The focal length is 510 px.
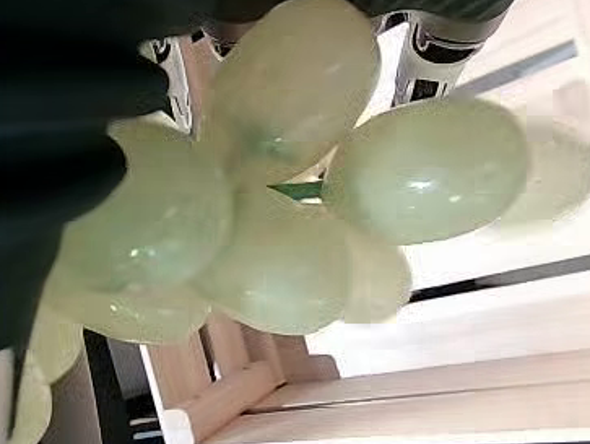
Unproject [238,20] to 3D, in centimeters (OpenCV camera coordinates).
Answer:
(-1.0, -3.5, 9.9)

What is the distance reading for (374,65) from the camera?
0.309 feet

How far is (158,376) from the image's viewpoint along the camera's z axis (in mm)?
401

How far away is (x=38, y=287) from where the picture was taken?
0.066 metres

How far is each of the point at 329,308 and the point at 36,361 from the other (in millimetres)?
53

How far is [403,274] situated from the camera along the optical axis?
0.106 m

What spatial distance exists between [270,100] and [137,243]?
3.3 cm

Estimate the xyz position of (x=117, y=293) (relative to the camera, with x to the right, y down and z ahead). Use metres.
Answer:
(-0.031, 0.013, 0.089)

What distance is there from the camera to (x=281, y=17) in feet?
0.297

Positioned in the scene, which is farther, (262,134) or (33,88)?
(262,134)

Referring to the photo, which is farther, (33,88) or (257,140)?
(257,140)

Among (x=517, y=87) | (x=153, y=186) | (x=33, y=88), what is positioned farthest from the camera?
(x=517, y=87)

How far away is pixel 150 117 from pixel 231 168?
0.063ft

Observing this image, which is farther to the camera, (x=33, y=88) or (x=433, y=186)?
(x=433, y=186)

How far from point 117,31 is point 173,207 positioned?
0.086 ft

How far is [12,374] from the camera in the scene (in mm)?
69

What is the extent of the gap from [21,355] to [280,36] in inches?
2.50

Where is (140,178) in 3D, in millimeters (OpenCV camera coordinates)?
(-22, -6, 75)

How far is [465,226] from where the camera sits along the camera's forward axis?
89mm

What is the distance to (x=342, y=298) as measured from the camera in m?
0.093

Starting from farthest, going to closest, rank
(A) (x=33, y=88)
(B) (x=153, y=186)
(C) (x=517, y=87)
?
(C) (x=517, y=87), (B) (x=153, y=186), (A) (x=33, y=88)

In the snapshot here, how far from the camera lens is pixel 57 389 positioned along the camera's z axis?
0.111 meters
